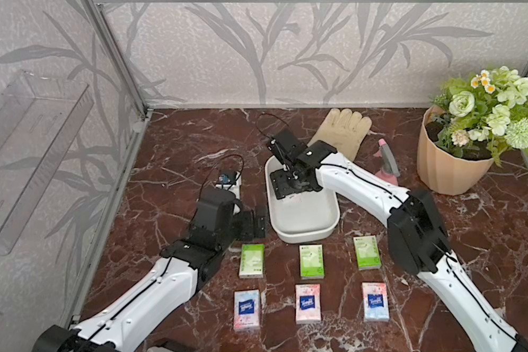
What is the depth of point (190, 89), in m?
1.222
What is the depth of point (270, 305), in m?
0.849
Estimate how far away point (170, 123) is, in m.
1.194
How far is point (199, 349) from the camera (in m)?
0.794
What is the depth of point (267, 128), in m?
1.179
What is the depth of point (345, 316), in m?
0.834
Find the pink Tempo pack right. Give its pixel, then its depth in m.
(307, 295), 0.835 m
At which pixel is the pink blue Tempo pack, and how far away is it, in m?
(247, 303), 0.824 m
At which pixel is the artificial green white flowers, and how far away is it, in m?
(466, 119), 0.839 m
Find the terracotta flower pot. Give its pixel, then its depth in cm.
(451, 174), 92.4 cm
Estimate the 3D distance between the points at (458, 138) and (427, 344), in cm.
44.6
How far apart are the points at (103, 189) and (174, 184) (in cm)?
20.0
